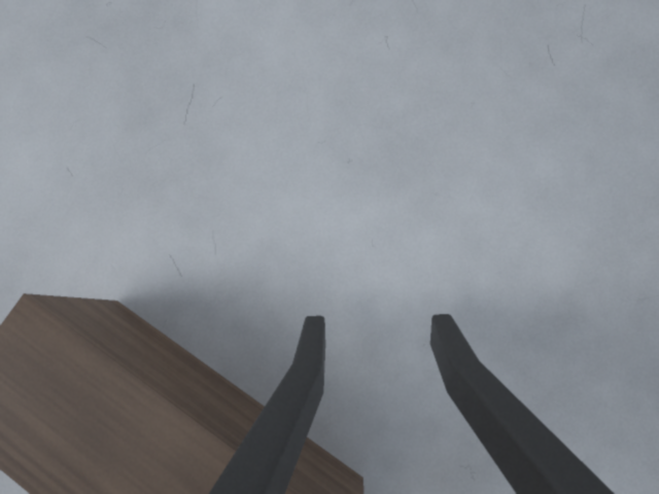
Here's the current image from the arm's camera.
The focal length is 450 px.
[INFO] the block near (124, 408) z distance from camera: 13 cm
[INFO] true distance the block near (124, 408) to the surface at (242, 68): 14 cm
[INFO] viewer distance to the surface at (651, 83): 18 cm
